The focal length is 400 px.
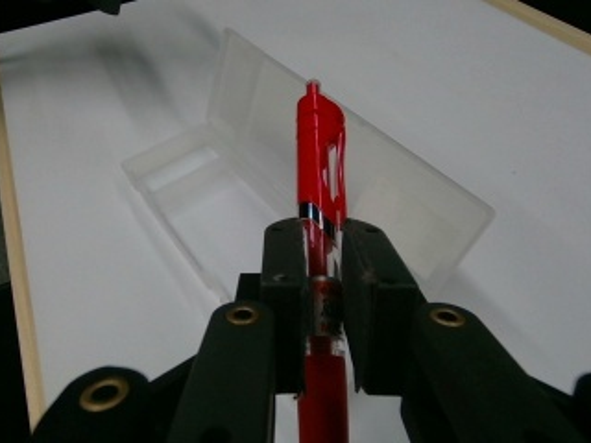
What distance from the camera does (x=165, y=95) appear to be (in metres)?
0.363

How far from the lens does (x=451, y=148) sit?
0.309m

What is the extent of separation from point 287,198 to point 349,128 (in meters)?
0.086

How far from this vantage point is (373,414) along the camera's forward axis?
197 millimetres

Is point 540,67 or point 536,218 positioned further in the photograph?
point 540,67

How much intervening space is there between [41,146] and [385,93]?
11.65 inches

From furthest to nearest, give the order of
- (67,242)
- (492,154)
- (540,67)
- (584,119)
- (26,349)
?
1. (540,67)
2. (584,119)
3. (492,154)
4. (67,242)
5. (26,349)

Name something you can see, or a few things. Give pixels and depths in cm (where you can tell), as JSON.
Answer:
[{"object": "clear case", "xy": [259, 167]}, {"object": "pen", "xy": [320, 161], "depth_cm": 10.1}]

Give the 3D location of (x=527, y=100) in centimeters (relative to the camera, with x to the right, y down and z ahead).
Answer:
(19.5, -10.2, 34.3)

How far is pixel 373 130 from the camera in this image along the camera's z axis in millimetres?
199

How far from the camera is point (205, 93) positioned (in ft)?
1.193

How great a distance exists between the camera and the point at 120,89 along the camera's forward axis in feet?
1.213

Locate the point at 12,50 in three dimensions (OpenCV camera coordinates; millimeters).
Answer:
(-308, -186, 420)

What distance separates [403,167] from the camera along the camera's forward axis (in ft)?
0.624

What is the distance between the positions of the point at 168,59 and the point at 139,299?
10.51 inches

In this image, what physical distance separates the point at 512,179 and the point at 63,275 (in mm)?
310

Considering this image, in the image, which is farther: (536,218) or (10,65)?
(10,65)

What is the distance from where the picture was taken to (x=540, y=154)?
0.305 meters
